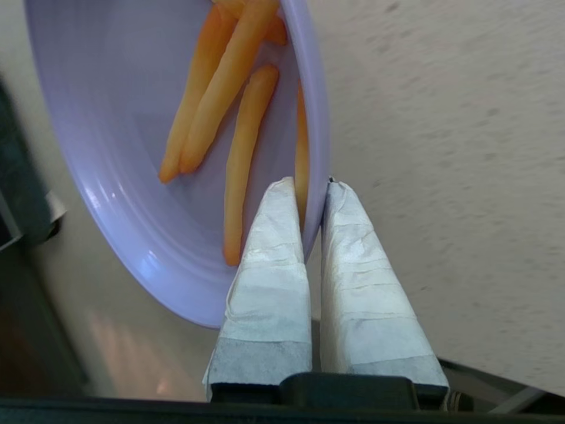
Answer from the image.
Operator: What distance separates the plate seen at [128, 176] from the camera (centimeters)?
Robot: around 22.2 cm
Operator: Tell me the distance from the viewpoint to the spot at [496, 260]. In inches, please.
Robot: around 8.7 in
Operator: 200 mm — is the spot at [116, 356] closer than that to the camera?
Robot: no
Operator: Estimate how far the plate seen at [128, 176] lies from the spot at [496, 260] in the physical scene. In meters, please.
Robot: around 0.221 m
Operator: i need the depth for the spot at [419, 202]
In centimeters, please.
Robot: around 22.4 cm
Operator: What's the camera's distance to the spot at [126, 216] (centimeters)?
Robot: around 22.2 cm
